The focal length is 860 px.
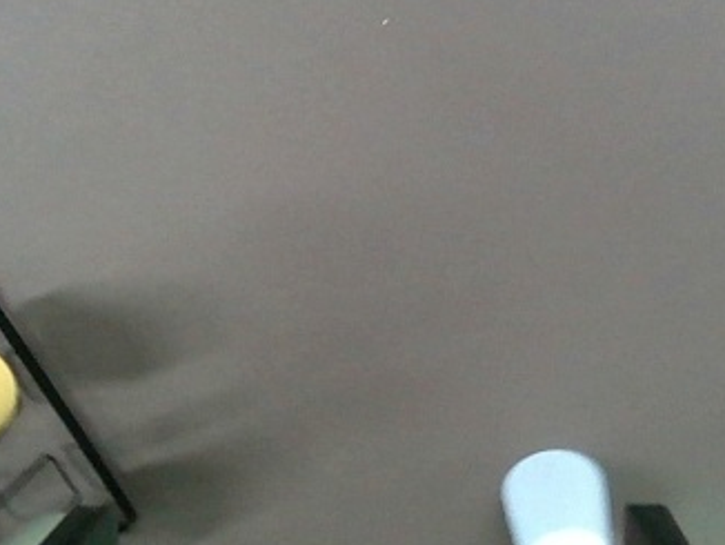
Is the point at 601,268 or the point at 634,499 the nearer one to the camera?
the point at 601,268

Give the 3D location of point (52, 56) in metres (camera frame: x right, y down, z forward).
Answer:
(-0.199, -0.139, 0.558)

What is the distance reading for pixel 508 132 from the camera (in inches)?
22.01

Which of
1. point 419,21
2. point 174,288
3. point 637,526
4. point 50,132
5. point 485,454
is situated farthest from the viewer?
point 485,454

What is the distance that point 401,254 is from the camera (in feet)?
1.959

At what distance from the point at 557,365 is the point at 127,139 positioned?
1.114 ft

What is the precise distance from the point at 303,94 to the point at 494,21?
5.16 inches

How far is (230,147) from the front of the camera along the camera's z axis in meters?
0.575

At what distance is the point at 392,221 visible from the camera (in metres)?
0.588

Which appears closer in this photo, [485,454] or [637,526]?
[637,526]

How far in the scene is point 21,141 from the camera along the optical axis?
0.581 m

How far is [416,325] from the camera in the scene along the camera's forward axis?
0.618 meters

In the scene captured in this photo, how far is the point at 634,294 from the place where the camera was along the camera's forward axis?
0.600 meters

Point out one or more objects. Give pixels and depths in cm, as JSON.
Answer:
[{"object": "blue cup", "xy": [561, 521], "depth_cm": 58.6}]

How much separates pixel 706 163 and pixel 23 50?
0.453 meters

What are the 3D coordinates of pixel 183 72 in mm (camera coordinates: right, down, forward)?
(-115, -129, 556)

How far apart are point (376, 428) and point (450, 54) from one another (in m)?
0.282

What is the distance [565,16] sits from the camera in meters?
0.528
